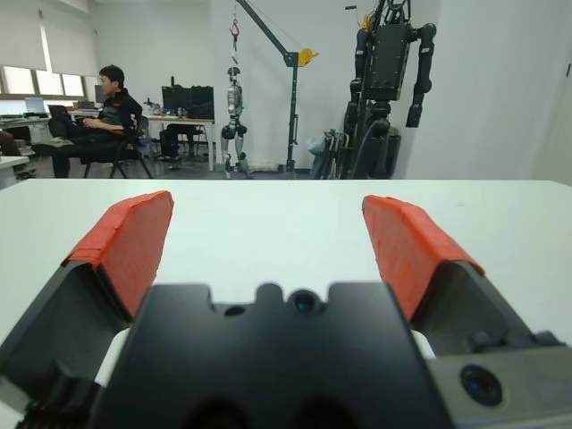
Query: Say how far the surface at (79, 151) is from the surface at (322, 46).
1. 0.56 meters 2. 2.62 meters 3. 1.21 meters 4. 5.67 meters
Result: 2
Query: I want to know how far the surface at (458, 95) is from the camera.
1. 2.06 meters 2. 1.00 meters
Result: 1
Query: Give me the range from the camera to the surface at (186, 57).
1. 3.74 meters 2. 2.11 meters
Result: 1
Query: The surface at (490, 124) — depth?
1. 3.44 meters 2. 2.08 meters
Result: 2
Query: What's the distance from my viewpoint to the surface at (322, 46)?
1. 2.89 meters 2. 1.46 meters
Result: 1
